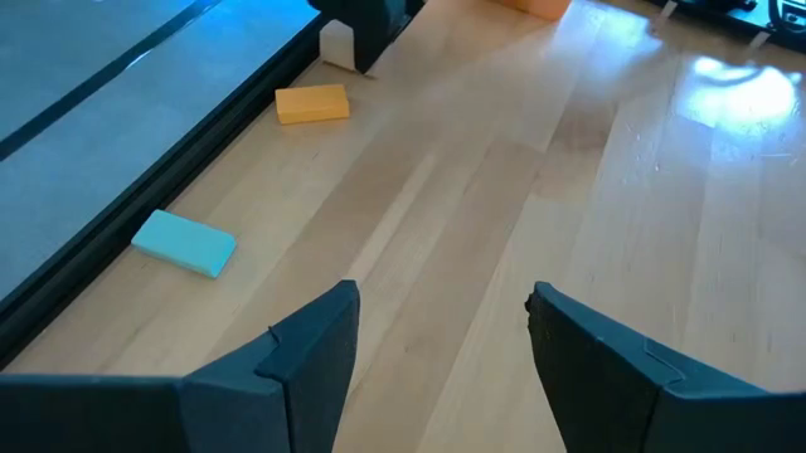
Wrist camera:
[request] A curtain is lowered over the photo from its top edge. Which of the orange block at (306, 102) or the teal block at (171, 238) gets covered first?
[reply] The orange block.
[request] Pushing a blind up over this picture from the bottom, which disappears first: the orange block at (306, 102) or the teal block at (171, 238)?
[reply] The teal block.
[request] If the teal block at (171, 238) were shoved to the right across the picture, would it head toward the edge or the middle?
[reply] The middle.
